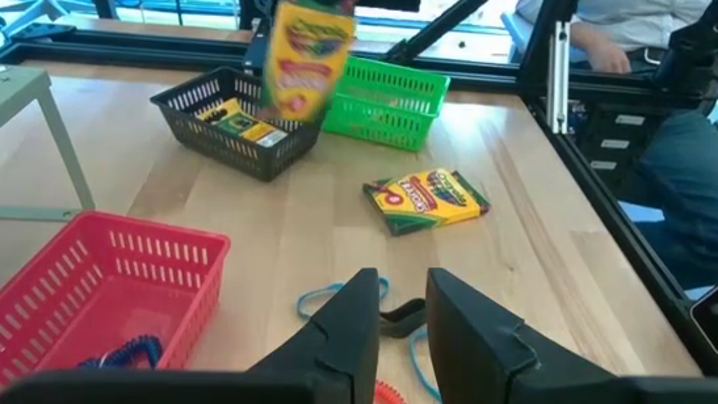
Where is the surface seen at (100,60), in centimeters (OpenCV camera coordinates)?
(-36.5, -19.9, 60.2)

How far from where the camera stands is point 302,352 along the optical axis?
0.063m

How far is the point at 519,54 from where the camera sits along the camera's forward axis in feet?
2.281

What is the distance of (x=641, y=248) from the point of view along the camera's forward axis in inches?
16.14

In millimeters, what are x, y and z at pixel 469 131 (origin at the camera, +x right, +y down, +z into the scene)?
(145, -92, 560)

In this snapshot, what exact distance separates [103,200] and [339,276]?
0.236 meters

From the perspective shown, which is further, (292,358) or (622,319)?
(622,319)

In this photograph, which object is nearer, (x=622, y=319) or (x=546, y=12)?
(x=622, y=319)

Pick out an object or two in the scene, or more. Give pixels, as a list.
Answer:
- green basket (389, 101)

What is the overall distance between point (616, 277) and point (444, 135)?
256mm

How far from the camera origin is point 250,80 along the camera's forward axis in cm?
50.2

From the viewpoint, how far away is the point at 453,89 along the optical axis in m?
0.652

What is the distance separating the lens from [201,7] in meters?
2.688

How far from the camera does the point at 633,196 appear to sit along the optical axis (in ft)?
3.459

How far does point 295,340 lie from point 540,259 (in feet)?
1.212

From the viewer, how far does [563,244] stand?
0.407m

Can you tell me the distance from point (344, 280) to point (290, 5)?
0.708ft

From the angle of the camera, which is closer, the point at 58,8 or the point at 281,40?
the point at 281,40
